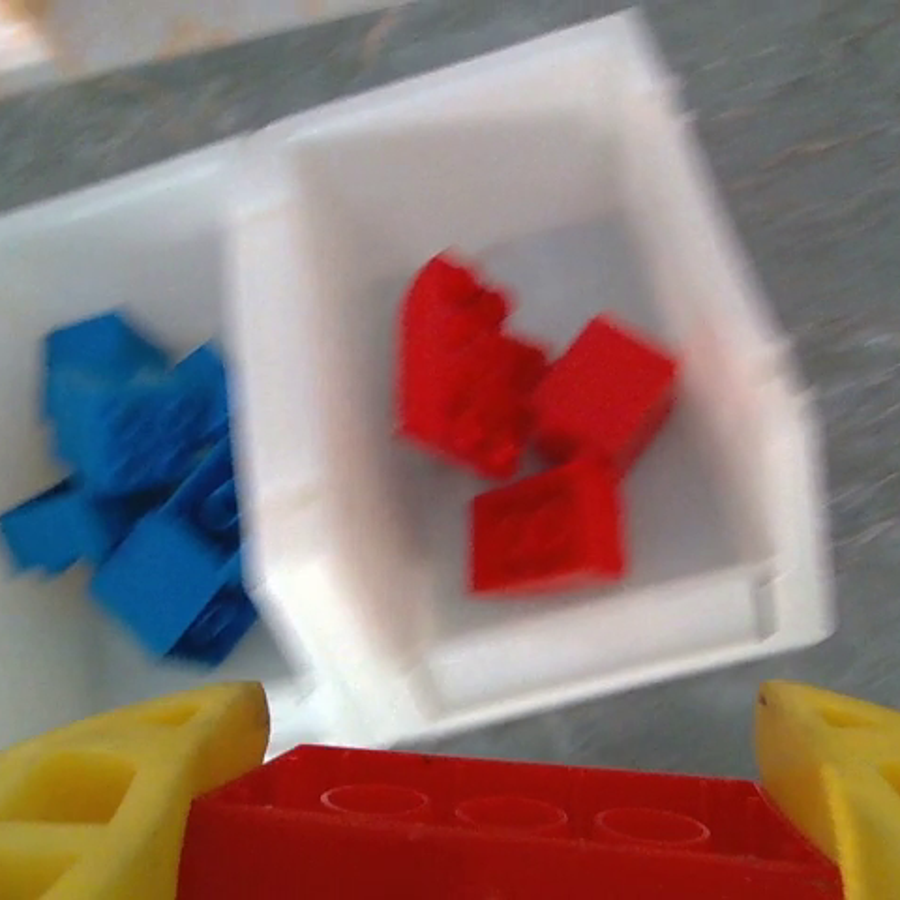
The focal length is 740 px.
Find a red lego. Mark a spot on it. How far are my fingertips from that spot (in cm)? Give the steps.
Where the fingertips would meet: at (514, 719), depth ≈ 9.3 cm
Red lego: at (330, 824), depth ≈ 6.4 cm
Forward = object depth − fingertip depth = 6.4 − 9.3 = -2.9 cm
Right of the fingertips ≈ -1.6 cm
Down from the fingertips ≈ -0.2 cm
Total distance = √(forward² + right² + down²) = √((-2.9)² + (-1.6)² + (-0.2)²) = 3.3 cm
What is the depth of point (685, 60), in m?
0.307
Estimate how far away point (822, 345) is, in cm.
24.8
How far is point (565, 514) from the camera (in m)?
0.209
